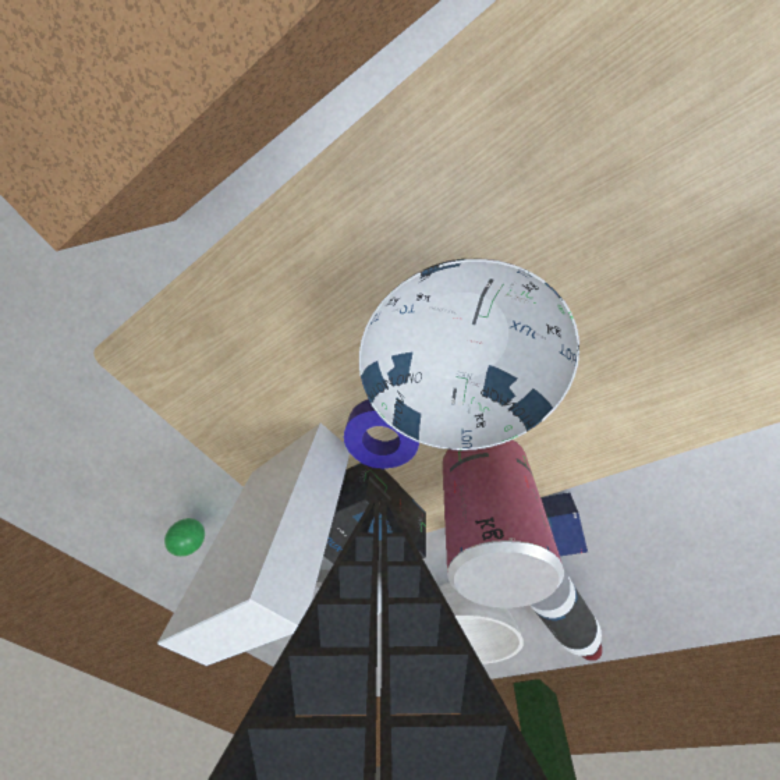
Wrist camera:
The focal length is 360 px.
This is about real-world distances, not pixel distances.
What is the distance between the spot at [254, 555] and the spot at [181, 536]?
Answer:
21.9 cm
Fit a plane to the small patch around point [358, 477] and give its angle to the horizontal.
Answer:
90 degrees
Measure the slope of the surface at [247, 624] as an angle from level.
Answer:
0 degrees
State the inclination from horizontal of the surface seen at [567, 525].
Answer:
0 degrees
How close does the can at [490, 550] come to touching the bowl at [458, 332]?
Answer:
2.7 cm
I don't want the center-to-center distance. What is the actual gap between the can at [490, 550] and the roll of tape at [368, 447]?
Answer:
2.8 cm
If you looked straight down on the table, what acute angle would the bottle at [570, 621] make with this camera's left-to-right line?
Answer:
57 degrees
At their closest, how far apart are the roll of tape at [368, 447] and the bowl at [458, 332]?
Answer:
2.0 cm
